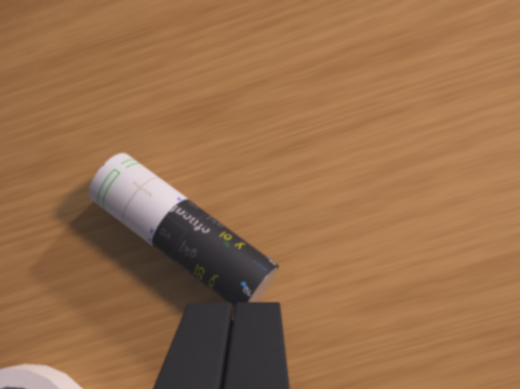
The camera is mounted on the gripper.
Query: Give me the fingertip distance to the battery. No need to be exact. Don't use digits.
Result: Nine centimetres.
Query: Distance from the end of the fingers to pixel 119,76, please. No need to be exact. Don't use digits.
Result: Fifteen centimetres.
